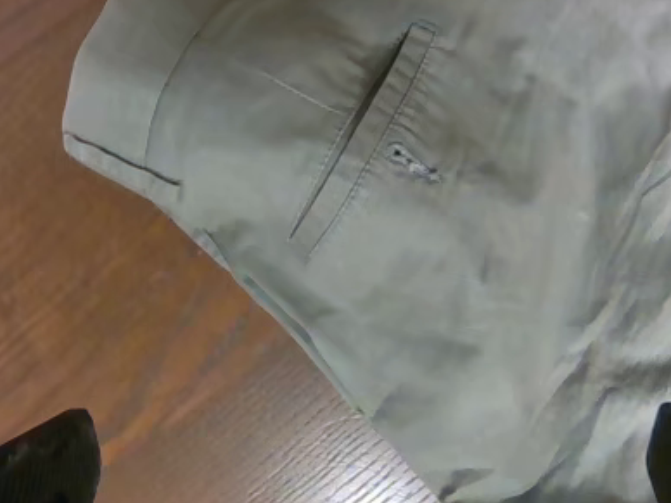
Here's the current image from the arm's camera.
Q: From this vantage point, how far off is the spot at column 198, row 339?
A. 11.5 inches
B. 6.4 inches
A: A
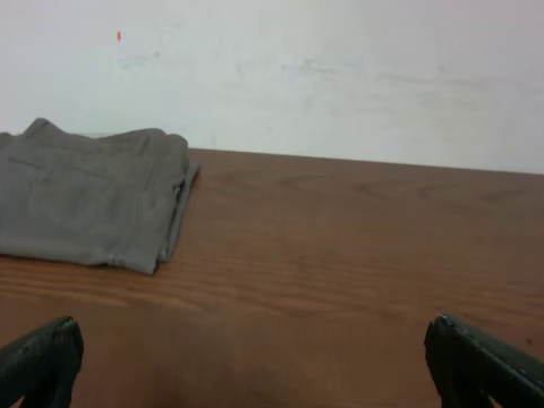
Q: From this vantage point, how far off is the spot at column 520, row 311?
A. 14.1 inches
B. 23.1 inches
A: A
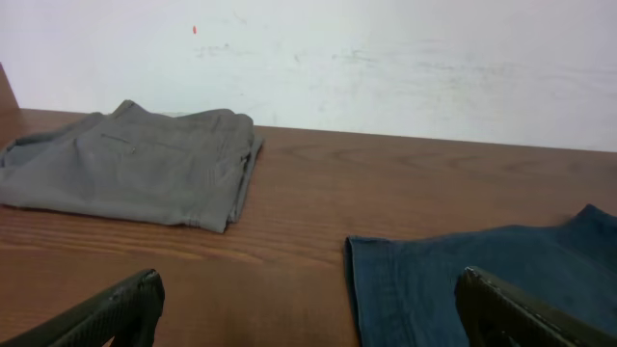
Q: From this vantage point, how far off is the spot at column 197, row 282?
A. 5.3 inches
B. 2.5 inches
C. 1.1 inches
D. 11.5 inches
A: D
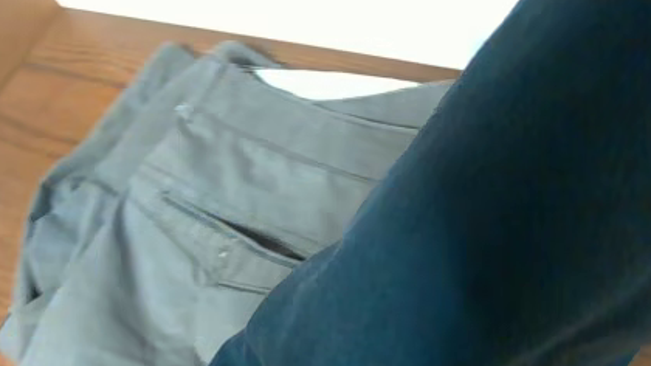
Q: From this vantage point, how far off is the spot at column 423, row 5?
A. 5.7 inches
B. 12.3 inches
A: B
